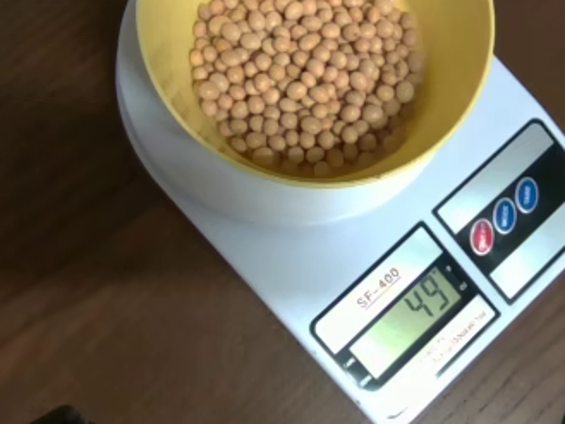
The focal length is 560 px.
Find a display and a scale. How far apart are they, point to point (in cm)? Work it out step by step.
Display: at (431, 299), depth ≈ 24.3 cm
Scale: at (397, 284), depth ≈ 24.1 cm
Offset across the image ≈ 1.7 cm
Depth offset = 24.3 - 24.1 = 0.2 cm
Straight-line distance = √(offset across the image² + depth offset²) = √(1.7² + 0.2²) = 1.7 cm
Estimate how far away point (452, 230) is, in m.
0.246
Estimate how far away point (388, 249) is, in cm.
24.1
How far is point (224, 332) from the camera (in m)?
0.252
